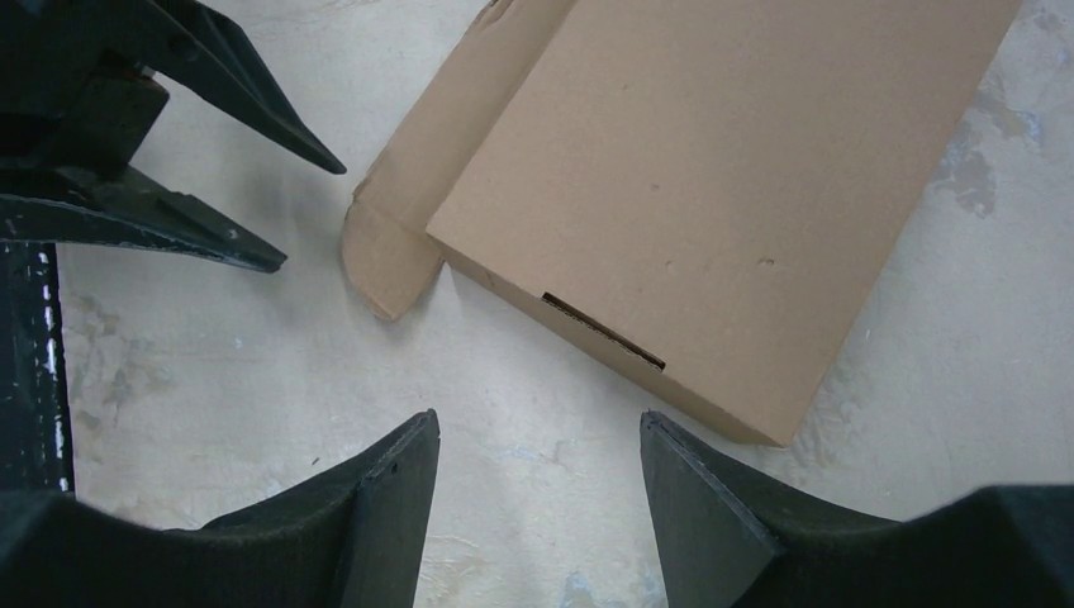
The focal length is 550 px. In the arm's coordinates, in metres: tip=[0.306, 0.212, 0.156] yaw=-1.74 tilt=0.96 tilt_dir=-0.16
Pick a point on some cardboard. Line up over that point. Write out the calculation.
Cardboard: at (657, 161)
Going straight down, the gripper lands at: (543, 402)
Offset right in the picture ≈ 0.051 m
Offset up in the picture ≈ 0.107 m
Picture right, in the arm's axes = (cos(yaw), sin(yaw)) = (cos(-1.74), sin(-1.74)) = (-0.168, -0.986)
Picture up, in the arm's axes = (-sin(yaw), cos(yaw)) = (0.986, -0.168)
Move = offset right × picture right + offset up × picture up = 0.051 × (-0.168, -0.986) + 0.107 × (0.986, -0.168) = (0.097, -0.068) m
Goal = tip + move = (0.306, 0.212) + (0.097, -0.068) = (0.403, 0.144) m
Length of the move = √(0.097² + (-0.068)²) = 0.118 m
Lined up before the move (within 0.02 m)? 0.118 ≥ 0.02, so no
